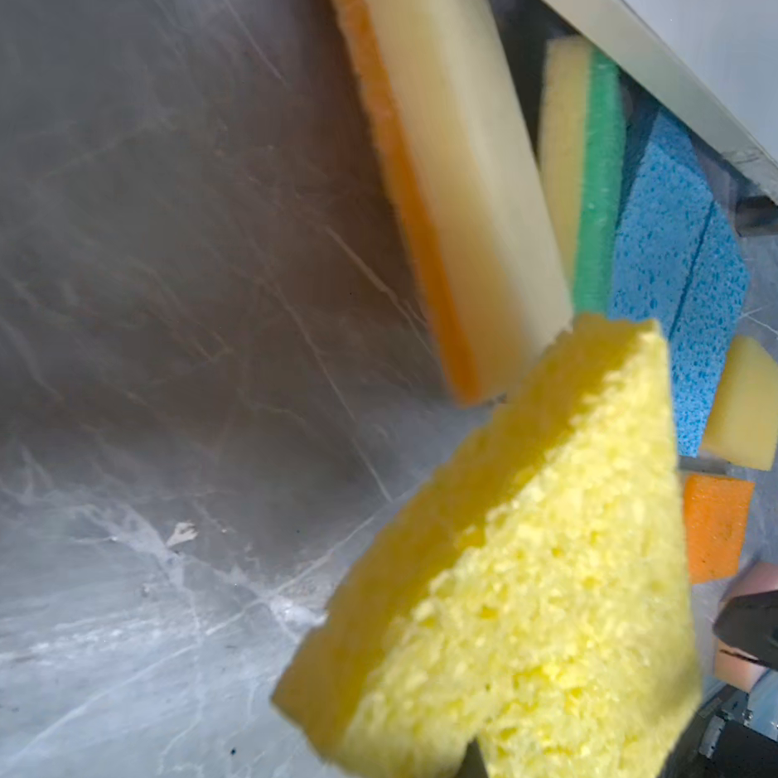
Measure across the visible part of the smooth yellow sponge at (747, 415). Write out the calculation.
Physical span ≈ 7.5 cm
Opposite edges: (734, 463), (766, 351)
Span in the image = √((766 − 734)² + (463 − 351)²) = 116 px
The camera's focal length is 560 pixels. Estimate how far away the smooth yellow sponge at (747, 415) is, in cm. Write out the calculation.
Depth = focal length × physical span / span in the image = 560 × 7.5 / 116 = 36.2 cm
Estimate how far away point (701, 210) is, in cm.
30.3
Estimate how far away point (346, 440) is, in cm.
18.3
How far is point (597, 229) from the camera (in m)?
0.196
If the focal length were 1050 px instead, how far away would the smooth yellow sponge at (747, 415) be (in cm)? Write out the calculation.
Depth = focal length × physical span / span in the image = 1050 × 7.5 / 116 = 67.9 cm
